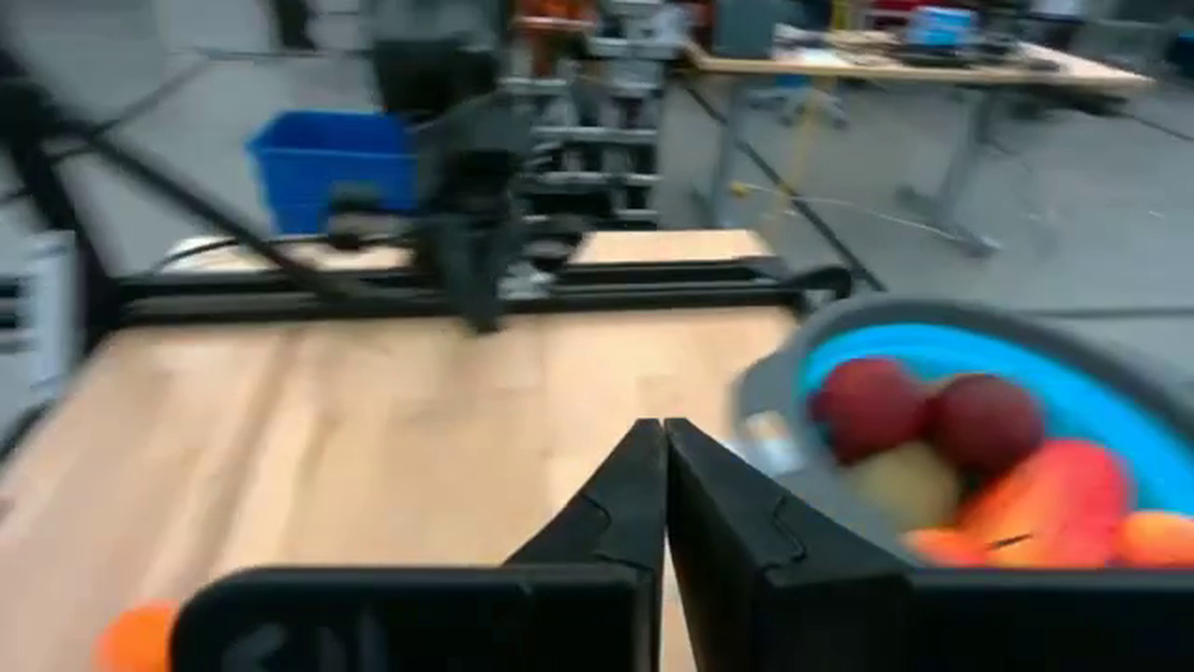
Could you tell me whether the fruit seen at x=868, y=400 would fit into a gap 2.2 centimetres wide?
no

